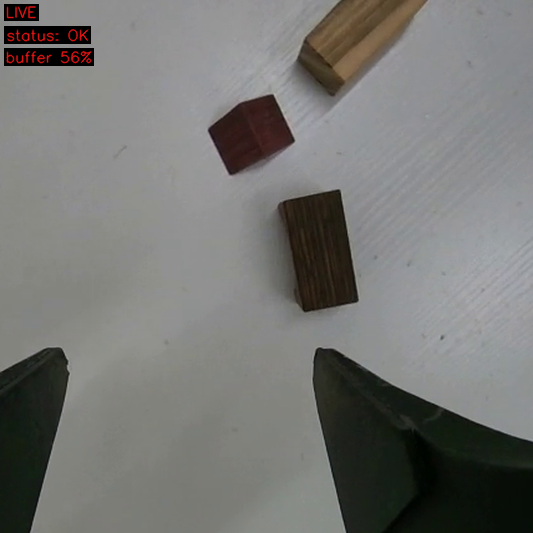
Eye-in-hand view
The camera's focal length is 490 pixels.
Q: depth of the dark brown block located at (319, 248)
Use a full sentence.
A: From the viewpoint of this photo, the dark brown block located at (319, 248) is 25.3 cm away.
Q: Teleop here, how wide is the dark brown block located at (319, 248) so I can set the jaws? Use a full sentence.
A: In reality, the dark brown block located at (319, 248) is 3.0 cm wide.
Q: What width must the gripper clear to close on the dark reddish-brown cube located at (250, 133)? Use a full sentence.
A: Side to side, the width of the dark reddish-brown cube located at (250, 133) is about 4.0 cm.
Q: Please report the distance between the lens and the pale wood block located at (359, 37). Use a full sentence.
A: Measured from the camera, the pale wood block located at (359, 37) is 23.5 cm away.
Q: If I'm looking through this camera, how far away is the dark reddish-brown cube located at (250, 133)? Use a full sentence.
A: The estimated depth of the dark reddish-brown cube located at (250, 133) from the camera is 25.5 cm.
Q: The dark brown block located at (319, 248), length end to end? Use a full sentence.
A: Measured along its longest side, the dark brown block located at (319, 248) is about 5.8 cm.
